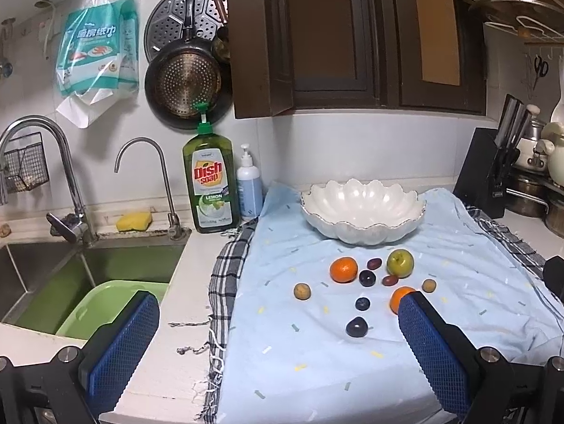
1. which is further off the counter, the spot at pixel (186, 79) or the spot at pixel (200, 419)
The spot at pixel (186, 79)
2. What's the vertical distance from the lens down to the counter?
About 29.2 centimetres
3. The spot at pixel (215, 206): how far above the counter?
About 6.3 centimetres
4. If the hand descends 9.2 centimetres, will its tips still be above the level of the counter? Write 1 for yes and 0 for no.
1
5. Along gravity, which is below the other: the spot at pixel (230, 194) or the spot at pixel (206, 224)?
The spot at pixel (206, 224)
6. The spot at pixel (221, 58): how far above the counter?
About 39.2 centimetres
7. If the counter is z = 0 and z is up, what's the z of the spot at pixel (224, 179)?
About 12.2 centimetres
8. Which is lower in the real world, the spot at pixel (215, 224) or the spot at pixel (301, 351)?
The spot at pixel (301, 351)
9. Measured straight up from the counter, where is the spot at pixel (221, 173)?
About 13.6 centimetres
